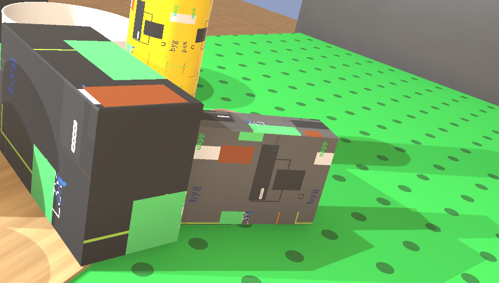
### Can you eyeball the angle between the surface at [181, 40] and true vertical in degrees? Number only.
0

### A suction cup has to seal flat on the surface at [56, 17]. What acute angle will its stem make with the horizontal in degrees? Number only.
8

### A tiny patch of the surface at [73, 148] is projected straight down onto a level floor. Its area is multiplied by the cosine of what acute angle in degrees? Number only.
90

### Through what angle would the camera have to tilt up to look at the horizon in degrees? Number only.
23

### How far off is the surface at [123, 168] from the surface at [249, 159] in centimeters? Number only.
8

